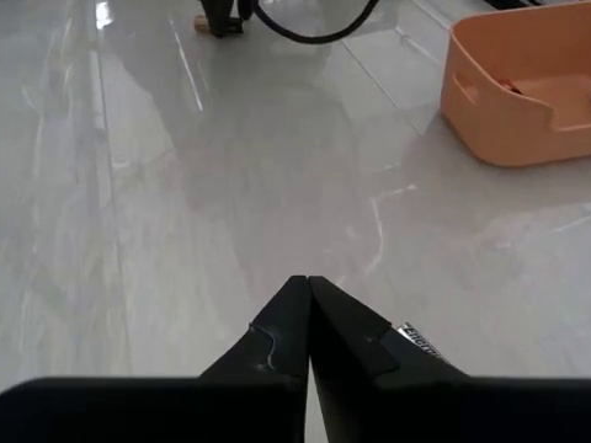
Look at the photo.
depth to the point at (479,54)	0.304 metres
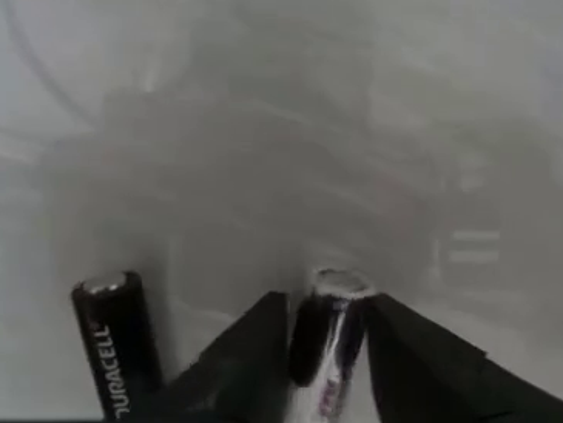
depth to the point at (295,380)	0.102 metres
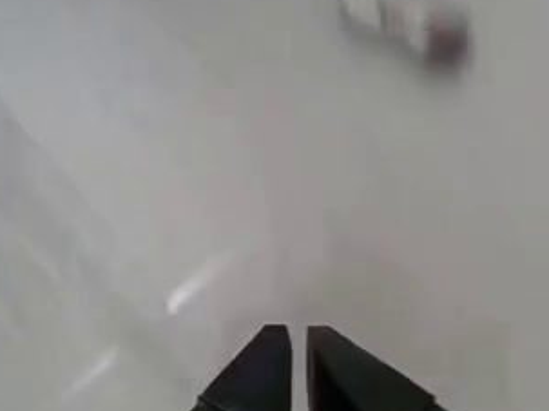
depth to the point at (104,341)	0.221 metres
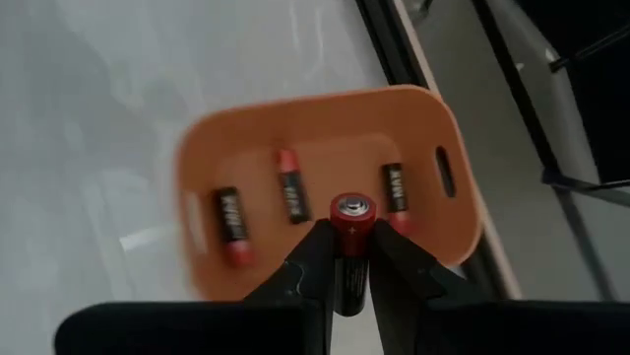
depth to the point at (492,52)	1.328 metres
